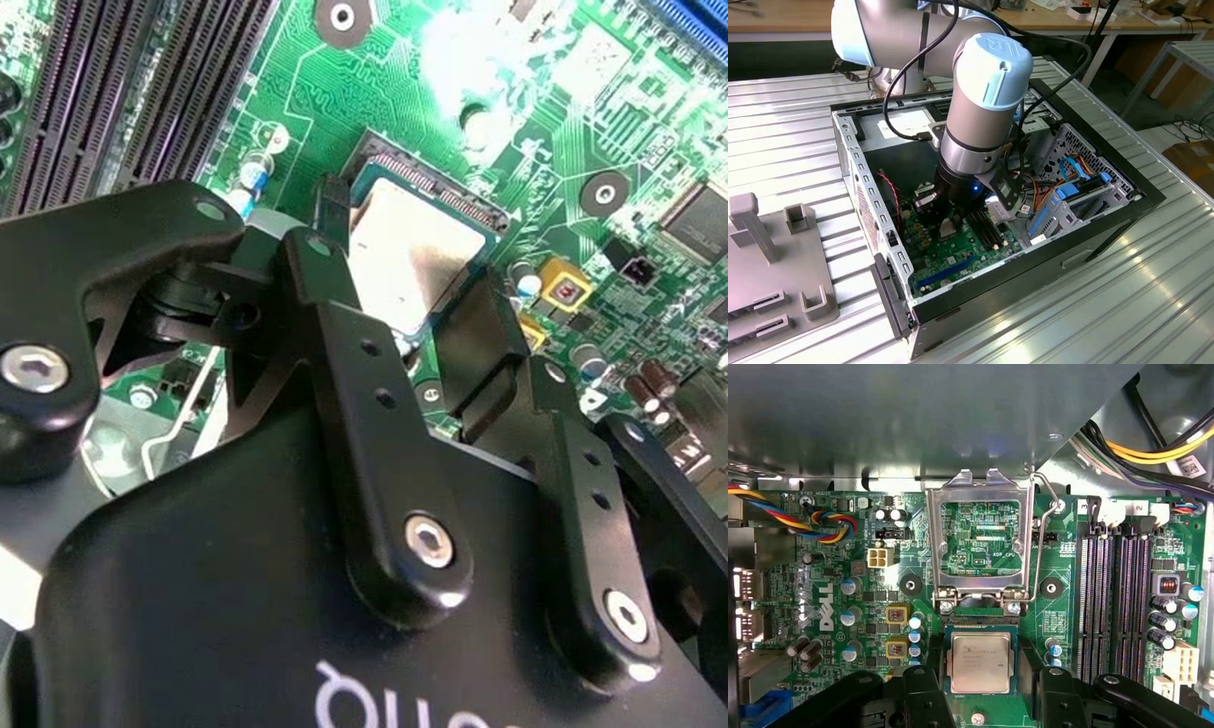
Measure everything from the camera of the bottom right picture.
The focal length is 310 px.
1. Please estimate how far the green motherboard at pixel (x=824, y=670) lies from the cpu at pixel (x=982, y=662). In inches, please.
approx 3.5 in
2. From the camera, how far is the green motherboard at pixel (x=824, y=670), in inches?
It's 6.5 in away.
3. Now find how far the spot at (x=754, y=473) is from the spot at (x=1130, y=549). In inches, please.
I'd say 7.7 in.
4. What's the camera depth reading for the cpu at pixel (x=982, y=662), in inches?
Maybe 6.0 in.
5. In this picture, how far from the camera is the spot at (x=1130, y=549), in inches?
6.1 in from the camera.
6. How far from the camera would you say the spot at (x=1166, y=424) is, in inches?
Around 6.6 in.
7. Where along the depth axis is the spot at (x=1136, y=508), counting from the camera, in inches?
About 6.2 in.
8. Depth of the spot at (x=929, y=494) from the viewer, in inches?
Maybe 5.6 in.
